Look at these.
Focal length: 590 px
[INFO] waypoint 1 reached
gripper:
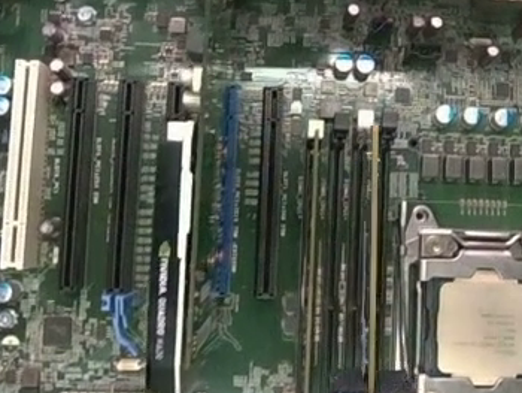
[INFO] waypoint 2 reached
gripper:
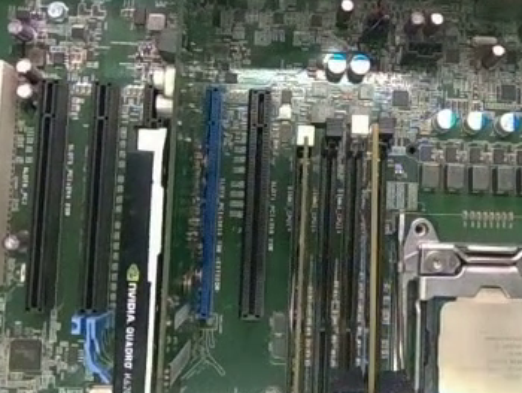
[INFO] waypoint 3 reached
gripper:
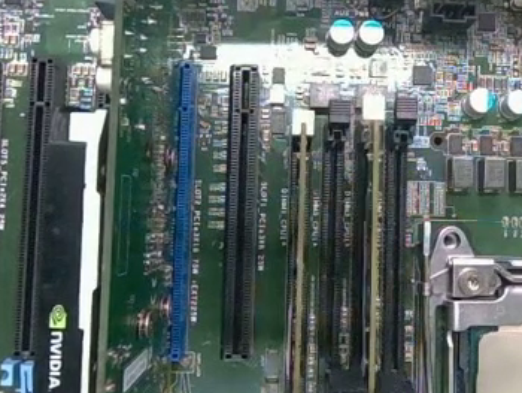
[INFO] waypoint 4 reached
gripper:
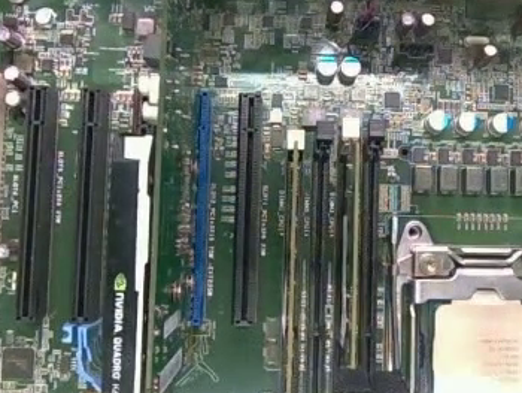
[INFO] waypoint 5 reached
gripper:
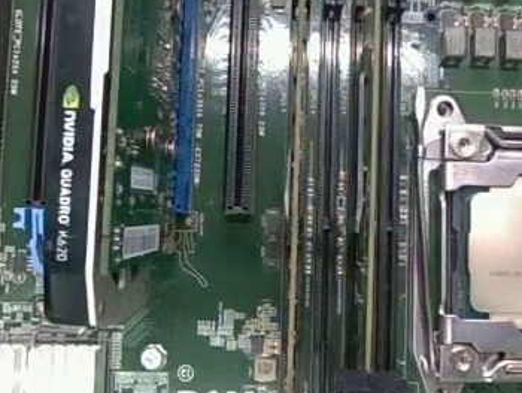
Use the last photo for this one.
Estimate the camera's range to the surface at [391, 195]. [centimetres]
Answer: 19.1 cm
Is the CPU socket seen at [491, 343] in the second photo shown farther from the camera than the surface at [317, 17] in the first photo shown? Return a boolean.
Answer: false
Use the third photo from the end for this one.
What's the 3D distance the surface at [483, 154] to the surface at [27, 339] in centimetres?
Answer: 15.1 cm
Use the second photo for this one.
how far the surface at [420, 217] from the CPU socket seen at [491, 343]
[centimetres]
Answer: 5.7 cm
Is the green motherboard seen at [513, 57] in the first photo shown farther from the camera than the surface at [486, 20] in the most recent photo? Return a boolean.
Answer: true
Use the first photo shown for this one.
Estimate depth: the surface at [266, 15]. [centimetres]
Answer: 26.3 cm
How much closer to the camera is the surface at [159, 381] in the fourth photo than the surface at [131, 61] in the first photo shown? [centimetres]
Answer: 8.6 cm
